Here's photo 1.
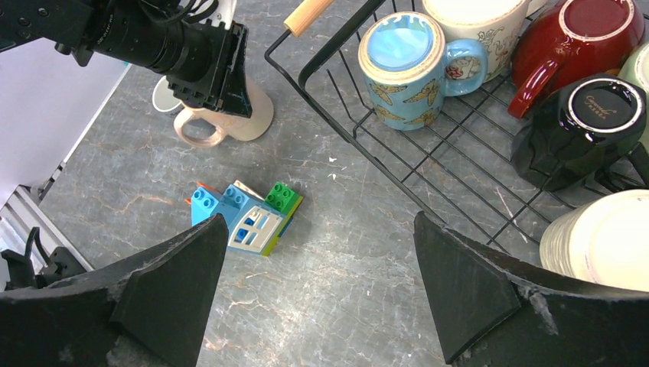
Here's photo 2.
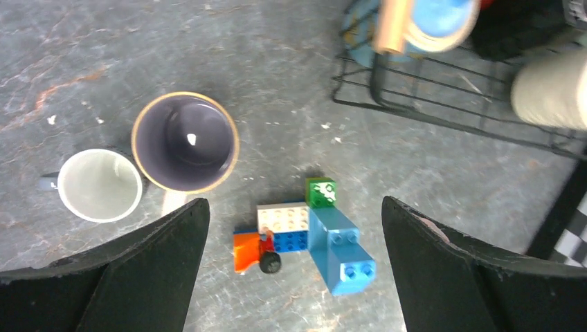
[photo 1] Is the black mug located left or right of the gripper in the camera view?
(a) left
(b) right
b
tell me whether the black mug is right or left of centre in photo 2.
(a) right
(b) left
b
